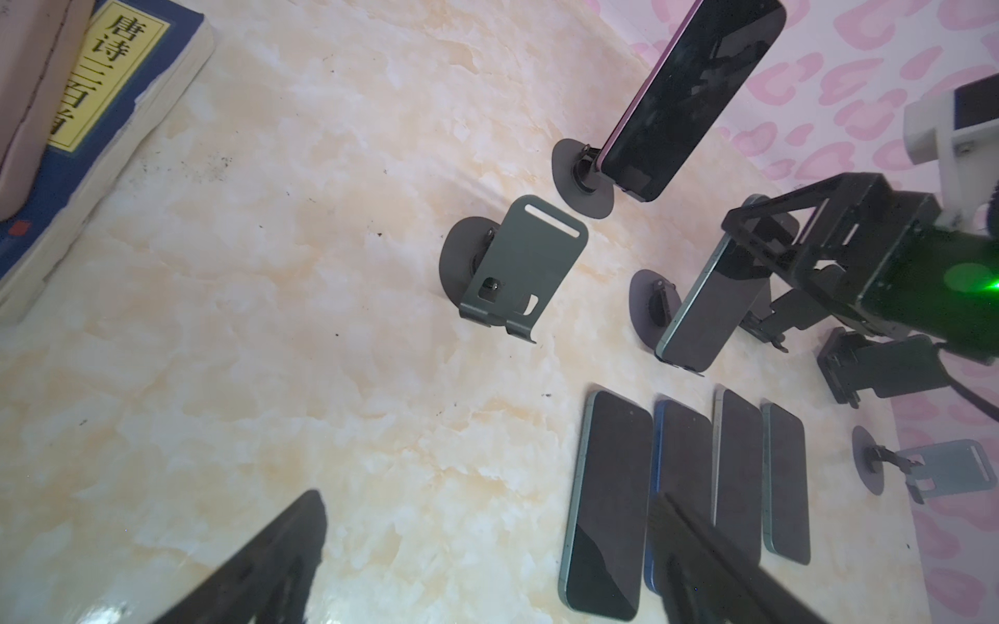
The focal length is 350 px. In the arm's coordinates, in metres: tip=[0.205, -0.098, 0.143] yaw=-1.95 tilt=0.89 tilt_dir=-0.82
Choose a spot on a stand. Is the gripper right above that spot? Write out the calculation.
Stand: at (504, 265)
Going straight down, the gripper lands at: (375, 470)
Error right in the image ~ 0.058 m
Error up in the image ~ 0.114 m
Image right, in the arm's axes = (cos(yaw), sin(yaw)) = (cos(-1.95), sin(-1.95)) = (-0.370, -0.929)
Image up, in the arm's axes = (-sin(yaw), cos(yaw)) = (0.929, -0.370)
Move = error right * image right + error up * image up = 0.058 * (-0.370, -0.929) + 0.114 * (0.929, -0.370) = (0.084, -0.096) m
New position = tip + move = (0.205, -0.098) + (0.084, -0.096) = (0.289, -0.194) m
Distance to move = sqrt(0.084**2 + (-0.096)**2) = 0.128 m
Lined up (within 0.02 m)? 0.128 >= 0.02, so no
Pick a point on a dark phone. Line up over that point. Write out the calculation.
Dark phone: at (713, 55)
Going straight down, the gripper lands at: (375, 470)
Error right in the image ~ 0.189 m
Error up in the image ~ 0.266 m
Image right, in the arm's axes = (cos(yaw), sin(yaw)) = (cos(-1.95), sin(-1.95)) = (-0.370, -0.929)
Image up, in the arm's axes = (-sin(yaw), cos(yaw)) = (0.929, -0.370)
Move = error right * image right + error up * image up = 0.189 * (-0.370, -0.929) + 0.266 * (0.929, -0.370) = (0.177, -0.274) m
New position = tip + move = (0.205, -0.098) + (0.177, -0.274) = (0.382, -0.372) m
Distance to move = sqrt(0.177**2 + (-0.274)**2) = 0.326 m
Lined up before the move (within 0.02 m)? 0.326 >= 0.02, so no
